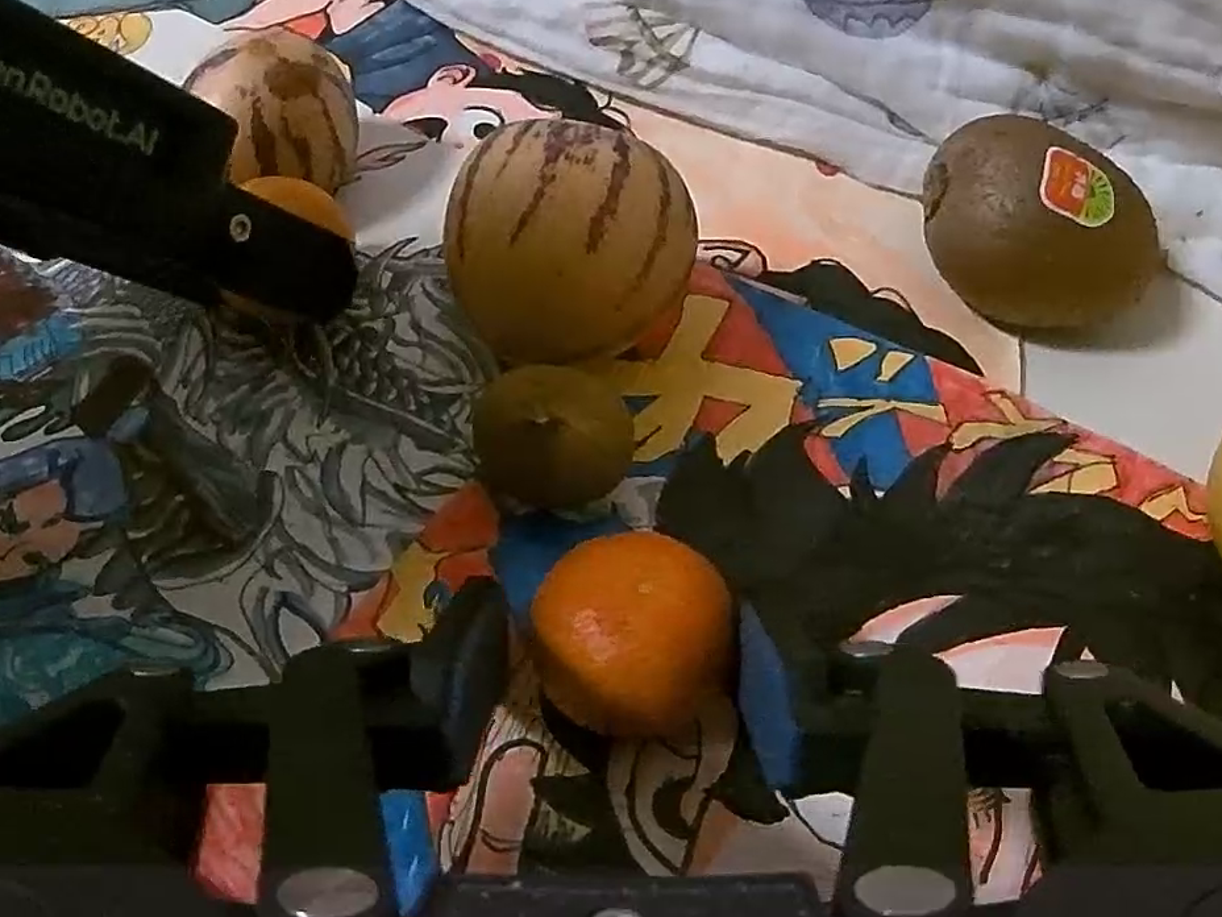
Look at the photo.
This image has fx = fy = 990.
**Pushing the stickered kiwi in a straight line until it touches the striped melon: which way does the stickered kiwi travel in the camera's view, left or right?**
left

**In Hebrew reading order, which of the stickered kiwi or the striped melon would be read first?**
the stickered kiwi

